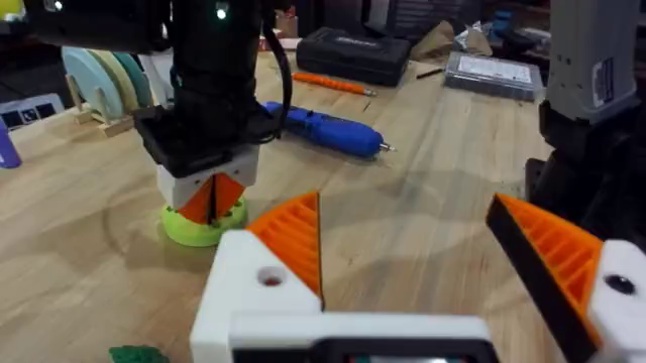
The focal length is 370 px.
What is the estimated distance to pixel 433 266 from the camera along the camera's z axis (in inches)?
14.98

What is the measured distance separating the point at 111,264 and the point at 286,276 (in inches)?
11.56

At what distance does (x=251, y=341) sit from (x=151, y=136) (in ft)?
0.68

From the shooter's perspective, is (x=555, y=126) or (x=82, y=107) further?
(x=82, y=107)

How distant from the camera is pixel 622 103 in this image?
352mm

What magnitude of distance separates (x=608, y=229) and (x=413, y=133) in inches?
11.99

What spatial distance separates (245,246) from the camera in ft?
0.47

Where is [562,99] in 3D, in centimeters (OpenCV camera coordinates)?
(24.7, -8.8, 37.4)

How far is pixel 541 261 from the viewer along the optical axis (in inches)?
6.30

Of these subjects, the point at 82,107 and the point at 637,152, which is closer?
the point at 637,152

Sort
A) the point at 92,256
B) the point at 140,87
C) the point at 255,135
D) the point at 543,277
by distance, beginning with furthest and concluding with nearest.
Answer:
the point at 140,87 → the point at 92,256 → the point at 255,135 → the point at 543,277

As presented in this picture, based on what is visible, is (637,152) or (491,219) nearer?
(491,219)

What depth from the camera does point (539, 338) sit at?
1.060 ft

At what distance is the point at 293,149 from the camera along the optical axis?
54.8 centimetres

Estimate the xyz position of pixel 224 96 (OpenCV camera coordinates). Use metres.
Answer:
(-0.067, -0.063, 0.259)

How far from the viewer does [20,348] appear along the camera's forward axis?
0.926 feet

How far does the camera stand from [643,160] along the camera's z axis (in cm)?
37.1

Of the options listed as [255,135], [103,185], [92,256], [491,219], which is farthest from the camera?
[103,185]

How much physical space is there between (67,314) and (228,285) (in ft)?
0.88

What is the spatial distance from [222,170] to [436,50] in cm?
122.4

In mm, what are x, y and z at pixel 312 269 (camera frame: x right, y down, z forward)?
(-3, 32, 139)

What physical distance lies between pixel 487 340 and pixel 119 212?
0.41 metres

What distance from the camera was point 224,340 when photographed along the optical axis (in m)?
0.11
